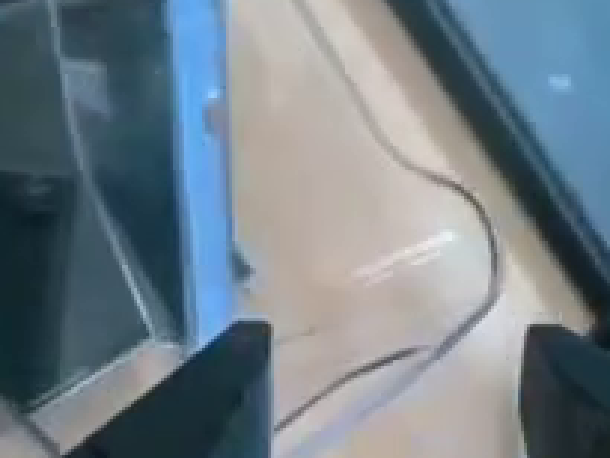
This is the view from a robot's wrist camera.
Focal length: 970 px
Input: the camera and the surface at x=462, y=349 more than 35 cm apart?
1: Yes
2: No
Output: 1
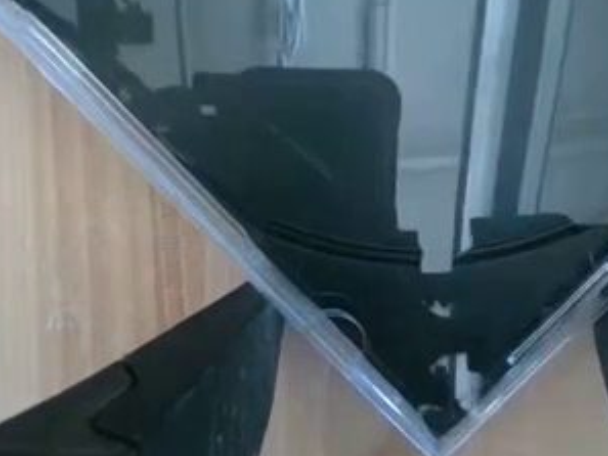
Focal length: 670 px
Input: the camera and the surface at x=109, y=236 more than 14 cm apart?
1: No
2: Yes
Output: 1
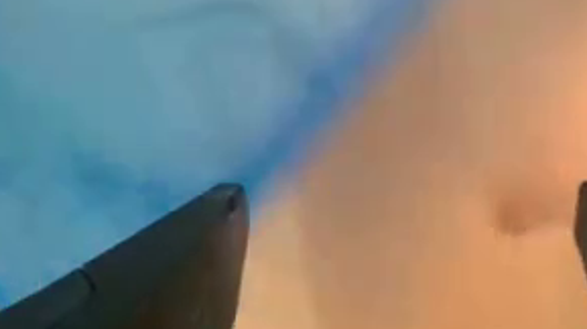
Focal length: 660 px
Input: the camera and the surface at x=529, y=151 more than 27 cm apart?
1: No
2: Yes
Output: 1
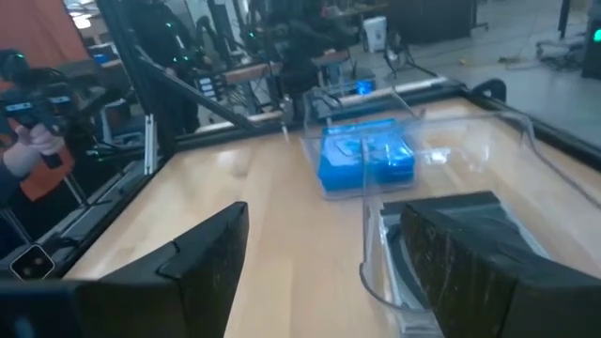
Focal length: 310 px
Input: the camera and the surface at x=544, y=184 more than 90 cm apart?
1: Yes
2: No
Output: 2
